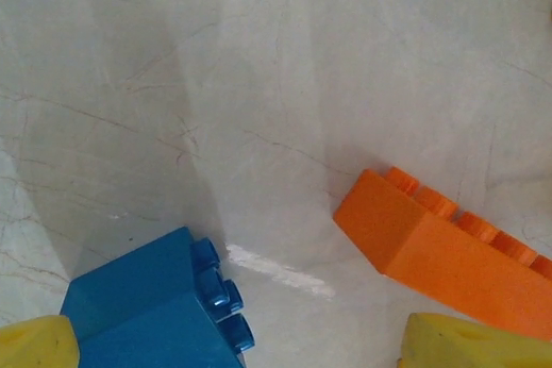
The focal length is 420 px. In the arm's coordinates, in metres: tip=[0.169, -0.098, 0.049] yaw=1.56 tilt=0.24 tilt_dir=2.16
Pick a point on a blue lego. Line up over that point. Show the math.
Blue lego: pixel (162, 333)
Going straight down, the gripper lands at: (227, 307)
Error right in the image ≈ -0.016 m
Error up in the image ≈ -0.001 m
Image right, in the arm's axes = (cos(yaw), sin(yaw)) = (cos(1.56), sin(1.56)) = (0.011, 1.000)
Image up, in the arm's axes = (-sin(yaw), cos(yaw)) = (-1.000, 0.011)
Move = error right · image right + error up · image up = -0.016 · (0.011, 1.000) + (-0.001) · (-1.000, 0.011) = (0.001, -0.016) m
Goal = tip + move = (0.169, -0.098) + (0.001, -0.016) = (0.170, -0.114) m
Length of the move = √(0.001² + (-0.016)²) = 0.016 m
Already lined up (within 0.02 m)? 0.016 < 0.02, so yes
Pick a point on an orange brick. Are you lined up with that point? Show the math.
Orange brick: pixel (444, 258)
Going straight down, the gripper lands at: (227, 307)
Error right in the image ≈ 0.053 m
Error up in the image ≈ 0.012 m
Image right, in the arm's axes = (cos(yaw), sin(yaw)) = (cos(1.56), sin(1.56)) = (0.011, 1.000)
Image up, in the arm's axes = (-sin(yaw), cos(yaw)) = (-1.000, 0.011)
Move = error right · image right + error up · image up = 0.053 · (0.011, 1.000) + 0.012 · (-1.000, 0.011) = (-0.011, 0.053) m
Goal = tip + move = (0.169, -0.098) + (-0.011, 0.053) = (0.158, -0.045) m
Length of the move = √((-0.011)² + 0.053²) = 0.054 m
Lined up (within 0.02 m)? 0.054 ≥ 0.02, so no
